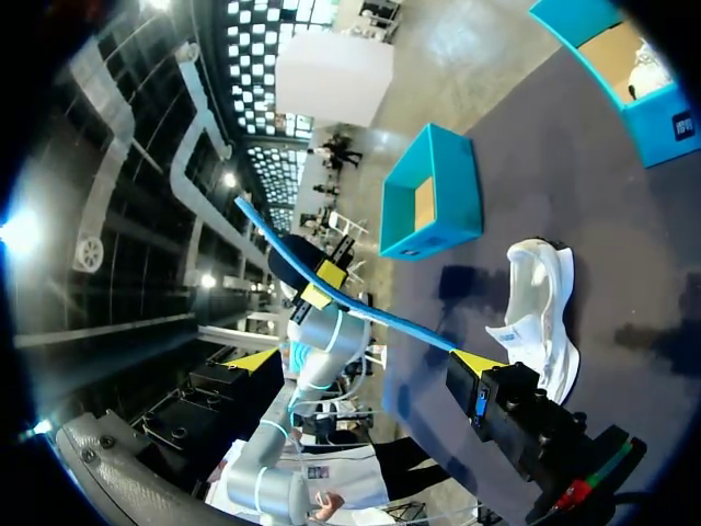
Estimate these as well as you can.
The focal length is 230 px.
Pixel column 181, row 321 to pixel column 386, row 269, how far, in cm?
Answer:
That's roughly 563 centimeters.
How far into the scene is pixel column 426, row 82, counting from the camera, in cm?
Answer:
Looks like 243 centimeters.
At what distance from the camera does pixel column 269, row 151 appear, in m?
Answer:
That's 6.46 meters.
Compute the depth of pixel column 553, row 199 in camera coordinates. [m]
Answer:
Approximately 0.30 meters.
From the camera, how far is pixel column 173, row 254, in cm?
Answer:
About 430 centimeters.
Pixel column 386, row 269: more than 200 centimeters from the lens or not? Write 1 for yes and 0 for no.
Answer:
1
